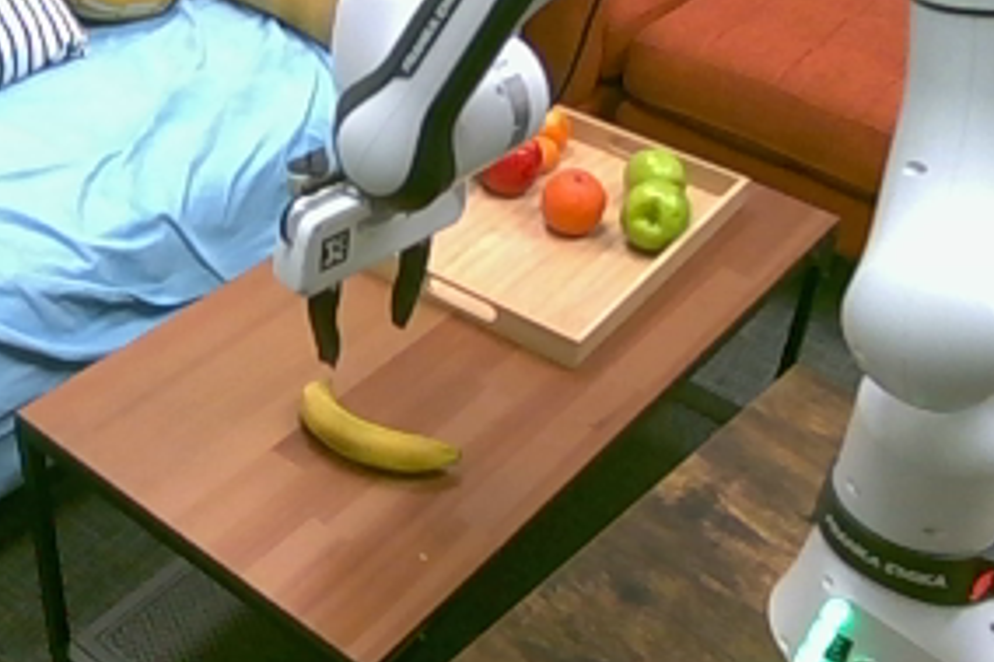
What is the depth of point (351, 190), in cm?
111.5
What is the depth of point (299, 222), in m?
1.094
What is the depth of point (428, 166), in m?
0.946
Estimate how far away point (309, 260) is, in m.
1.102
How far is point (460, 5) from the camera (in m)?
0.886
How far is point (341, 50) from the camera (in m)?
1.062
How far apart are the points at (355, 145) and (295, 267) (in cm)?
17.4
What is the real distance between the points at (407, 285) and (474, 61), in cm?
36.9
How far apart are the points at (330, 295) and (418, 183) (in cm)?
22.1
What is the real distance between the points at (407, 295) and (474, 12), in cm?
40.4
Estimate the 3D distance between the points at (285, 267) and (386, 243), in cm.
9.9
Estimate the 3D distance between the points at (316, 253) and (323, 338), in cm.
11.9
